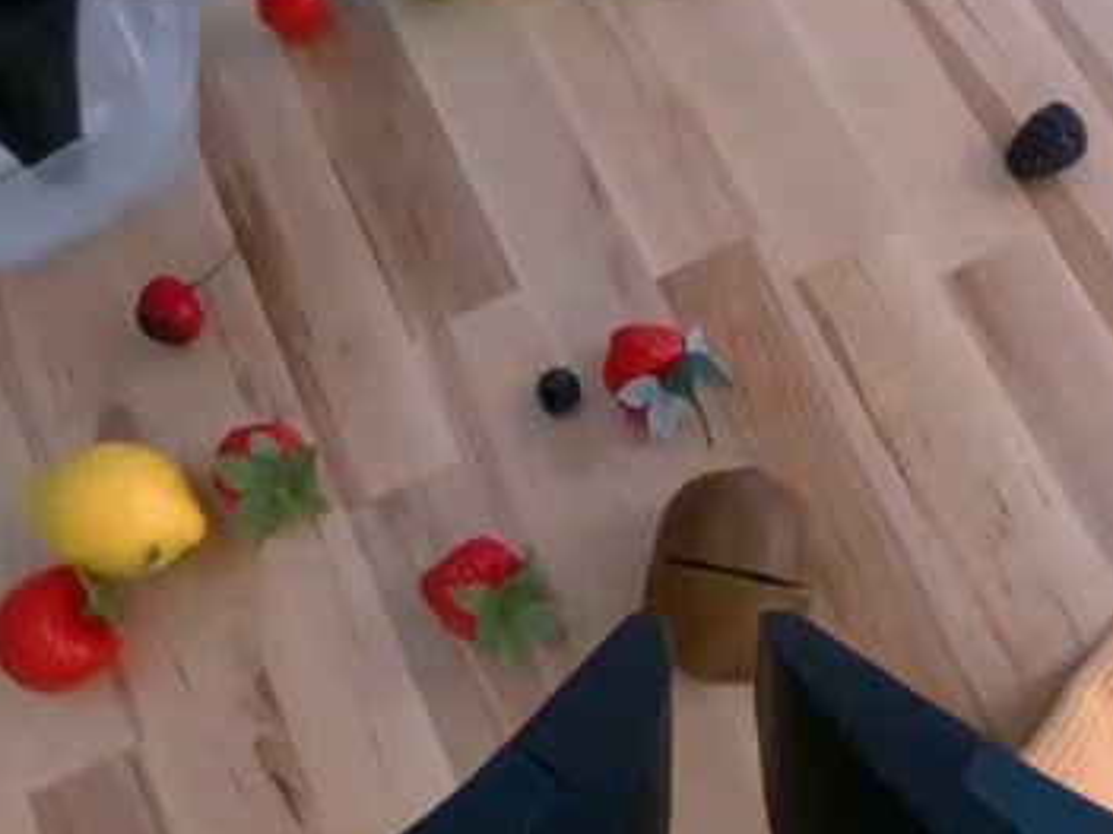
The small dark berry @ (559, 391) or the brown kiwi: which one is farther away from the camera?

That's the small dark berry.

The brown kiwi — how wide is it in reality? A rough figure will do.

Roughly 0.05 metres.

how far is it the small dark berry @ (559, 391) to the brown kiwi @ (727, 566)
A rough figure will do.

Roughly 0.09 metres in a straight line.

